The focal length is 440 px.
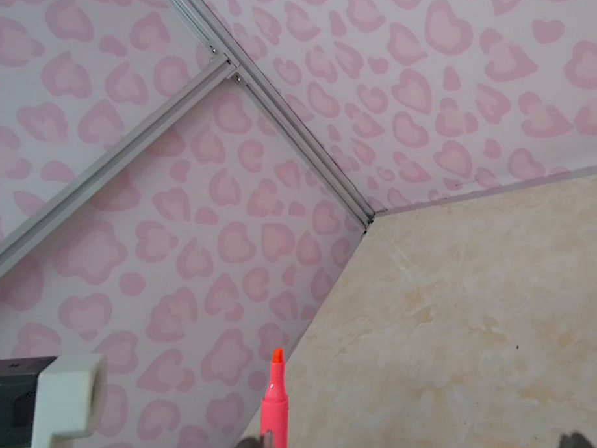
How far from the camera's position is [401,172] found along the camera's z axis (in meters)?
0.812

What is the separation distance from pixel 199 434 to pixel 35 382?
0.618 m

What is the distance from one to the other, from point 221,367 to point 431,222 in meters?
0.432

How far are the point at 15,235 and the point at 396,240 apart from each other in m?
0.539

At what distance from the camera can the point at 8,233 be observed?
0.703 m

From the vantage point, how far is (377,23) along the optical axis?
2.030 ft

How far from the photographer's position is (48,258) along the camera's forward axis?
719 millimetres

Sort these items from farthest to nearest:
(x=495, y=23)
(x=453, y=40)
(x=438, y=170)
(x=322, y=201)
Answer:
1. (x=322, y=201)
2. (x=438, y=170)
3. (x=453, y=40)
4. (x=495, y=23)

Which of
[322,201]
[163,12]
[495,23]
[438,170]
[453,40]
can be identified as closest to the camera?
[495,23]

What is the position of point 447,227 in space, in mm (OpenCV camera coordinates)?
(245, 6, 676)

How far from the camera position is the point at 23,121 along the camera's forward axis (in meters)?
0.720

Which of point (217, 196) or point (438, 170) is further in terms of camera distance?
point (217, 196)

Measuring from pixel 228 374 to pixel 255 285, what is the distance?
0.149 m

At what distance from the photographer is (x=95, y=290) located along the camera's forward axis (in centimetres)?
74.3

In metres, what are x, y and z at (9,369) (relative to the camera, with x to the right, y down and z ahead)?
(-0.124, 0.061, 0.238)

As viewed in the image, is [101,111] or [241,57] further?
[241,57]

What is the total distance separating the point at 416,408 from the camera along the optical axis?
19.07 inches

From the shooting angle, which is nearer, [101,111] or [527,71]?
[527,71]

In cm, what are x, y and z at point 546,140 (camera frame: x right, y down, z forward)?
(35.6, -11.3, 56.0)

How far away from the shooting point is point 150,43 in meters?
0.806

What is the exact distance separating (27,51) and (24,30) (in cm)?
2.9

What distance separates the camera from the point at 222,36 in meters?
0.835

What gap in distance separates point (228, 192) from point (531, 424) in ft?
2.053
